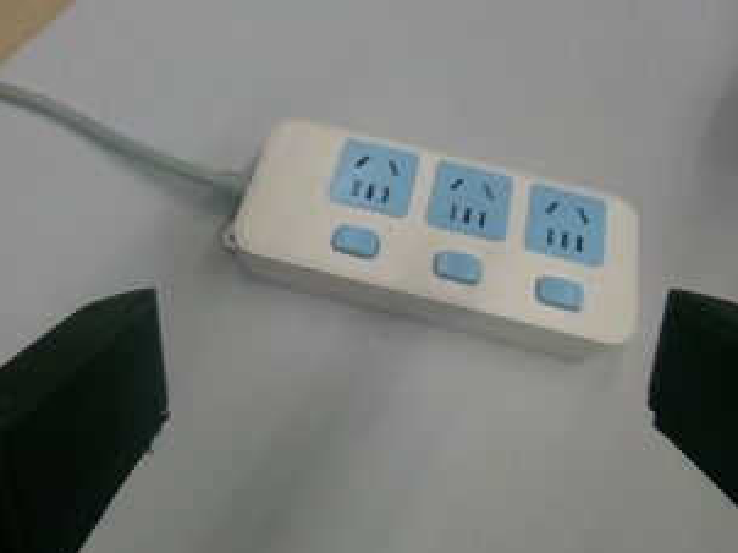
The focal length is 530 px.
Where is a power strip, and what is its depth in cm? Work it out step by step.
Location: (414, 231)
Edges: (249, 191), (636, 288)
Apparent size = √((636 − 249)² + (288 − 191)²) = 399 px
True size ≈ 16.5 cm
Distance from the camera = focal length × true size ÷ apparent size = 530 × 16.5 ÷ 399 = 21.9 cm
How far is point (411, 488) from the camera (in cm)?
20.9
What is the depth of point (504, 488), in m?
0.211
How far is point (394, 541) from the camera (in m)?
0.201
